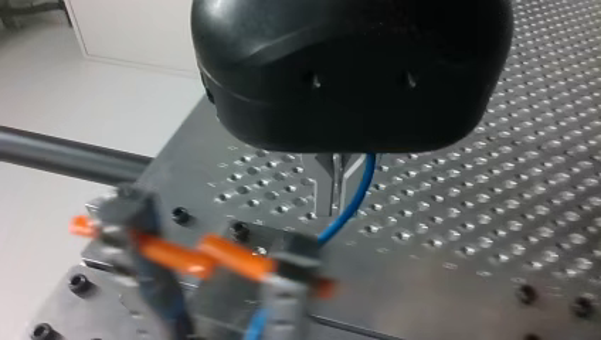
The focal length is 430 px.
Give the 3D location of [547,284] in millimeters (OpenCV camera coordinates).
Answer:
(143, 60, 256)

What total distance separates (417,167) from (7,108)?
162.1 centimetres

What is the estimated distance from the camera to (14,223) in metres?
1.165

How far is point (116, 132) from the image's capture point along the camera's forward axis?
1413 millimetres

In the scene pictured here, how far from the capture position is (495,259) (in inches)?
10.50

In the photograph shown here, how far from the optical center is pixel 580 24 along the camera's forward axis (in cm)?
51.6

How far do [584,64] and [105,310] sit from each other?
489 mm

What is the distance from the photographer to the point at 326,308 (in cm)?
23.8

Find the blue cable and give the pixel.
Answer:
(355,199)

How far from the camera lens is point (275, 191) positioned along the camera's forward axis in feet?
0.977

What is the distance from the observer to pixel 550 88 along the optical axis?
409 mm

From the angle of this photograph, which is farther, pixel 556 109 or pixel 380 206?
pixel 556 109

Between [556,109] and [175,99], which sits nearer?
[556,109]

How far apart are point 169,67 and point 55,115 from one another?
42.7 centimetres

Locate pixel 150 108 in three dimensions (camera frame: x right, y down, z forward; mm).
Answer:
(-538, -262, 1506)

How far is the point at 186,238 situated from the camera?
265 millimetres

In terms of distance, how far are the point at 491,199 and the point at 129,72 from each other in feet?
5.346

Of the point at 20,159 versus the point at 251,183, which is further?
the point at 20,159
